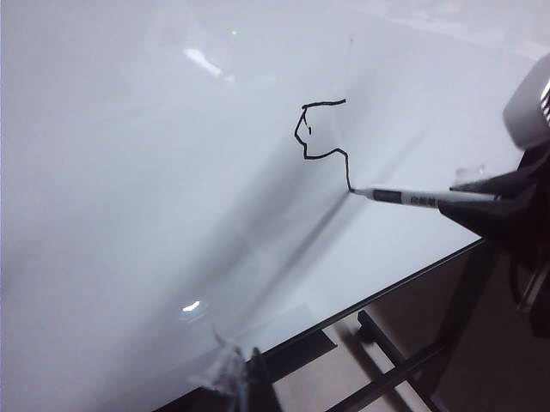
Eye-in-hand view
**Is the whiteboard located at (161, 190) leftwards compared to the claw? Reply YES or NO.**
YES

**Distance from the jaw tips to the whiteboard located at (161, 190) along the approach axis?**
0.18 metres

